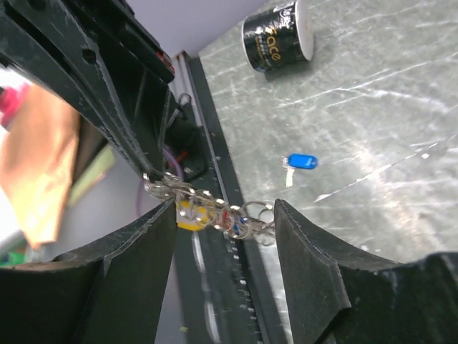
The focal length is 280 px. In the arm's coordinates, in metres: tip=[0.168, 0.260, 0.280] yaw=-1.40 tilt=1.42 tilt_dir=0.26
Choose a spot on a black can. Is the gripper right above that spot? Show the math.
Black can: at (277, 36)
Going straight down, the gripper lands at: (335, 277)
Gap right in the picture ≈ -0.013 m
Gap up in the picture ≈ 0.370 m
Picture right, in the arm's axes = (cos(yaw), sin(yaw)) = (cos(-1.40), sin(-1.40)) = (0.170, -0.985)
Picture up, in the arm's axes = (-sin(yaw), cos(yaw)) = (0.985, 0.170)
Move = gap right × picture right + gap up × picture up = -0.013 × (0.170, -0.985) + 0.370 × (0.985, 0.170) = (0.362, 0.076) m
New position = tip + move = (0.168, 0.260) + (0.362, 0.076) = (0.530, 0.336) m
Distance to move = √(0.362² + 0.076²) = 0.370 m
Lined up (within 0.02 m)? 0.370 ≥ 0.02, so no
